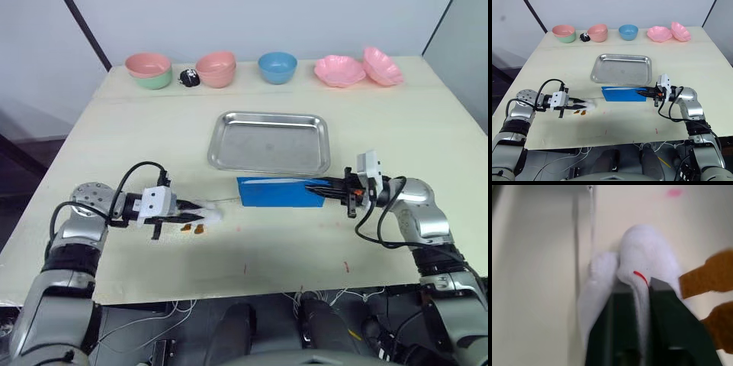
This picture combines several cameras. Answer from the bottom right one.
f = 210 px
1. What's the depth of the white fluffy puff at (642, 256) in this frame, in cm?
10.4 cm
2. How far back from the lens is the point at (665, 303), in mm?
71 mm
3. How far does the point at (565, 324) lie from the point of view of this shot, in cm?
12.5 cm
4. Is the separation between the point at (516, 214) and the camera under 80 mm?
no
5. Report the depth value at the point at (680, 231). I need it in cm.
12.6 cm
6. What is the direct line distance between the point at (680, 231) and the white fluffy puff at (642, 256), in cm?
3.9 cm
